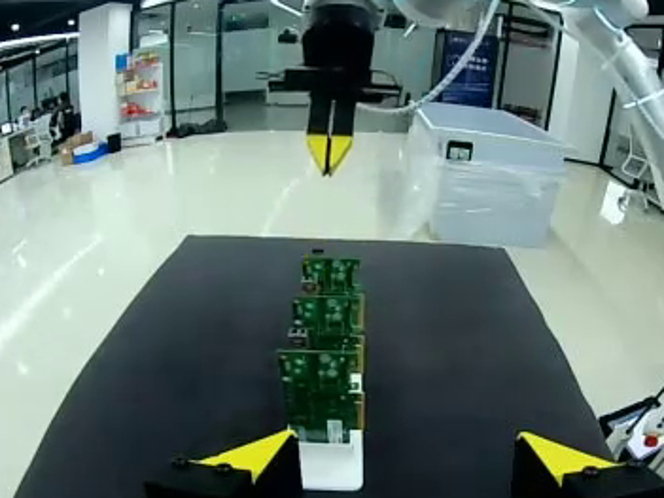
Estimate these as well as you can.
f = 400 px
- Could you estimate how far pixel (583, 315) is from the camera?
- 1.87 m.
- Tell me how far into the scene pixel (663, 415) sits, measured from the camera.
- 0.46 m.
- Please compute the straight-line distance between pixel (644, 195) and pixel (195, 44).
- 6.58 m.
- Figure out whether pixel (195, 44) or pixel (644, 195) is nearer the camera.
- Pixel (644, 195).
- Of the two, pixel (477, 481) and pixel (445, 59), which one is farther back?
- Pixel (445, 59).
- What depth would a depth sensor at the camera report for pixel (513, 175)?
- 2.31 m.
- What is the true 3D distance from pixel (583, 315) to pixel (477, 481)?
- 1.98 m.
- Give an estimate of the distance between pixel (513, 175) and pixel (445, 59).
- 3.07 m.
